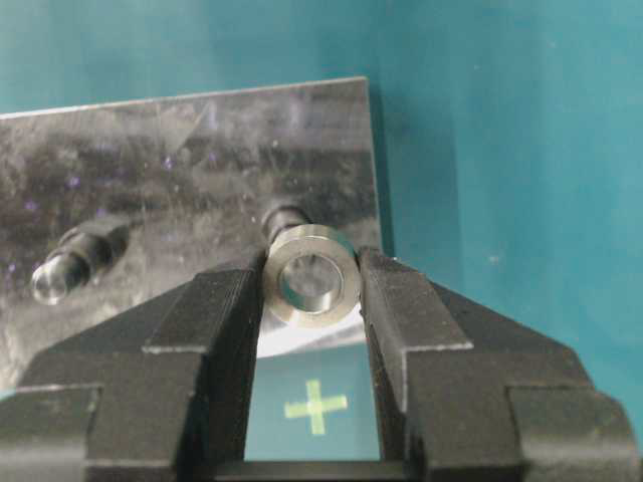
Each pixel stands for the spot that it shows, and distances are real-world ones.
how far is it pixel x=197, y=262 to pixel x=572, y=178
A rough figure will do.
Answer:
6 inches
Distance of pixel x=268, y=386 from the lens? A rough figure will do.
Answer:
11 inches
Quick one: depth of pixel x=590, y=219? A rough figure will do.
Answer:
11 inches
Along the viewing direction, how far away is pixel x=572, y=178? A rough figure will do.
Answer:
11 inches
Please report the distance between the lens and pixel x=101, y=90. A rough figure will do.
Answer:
10 inches
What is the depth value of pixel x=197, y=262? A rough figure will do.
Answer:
10 inches
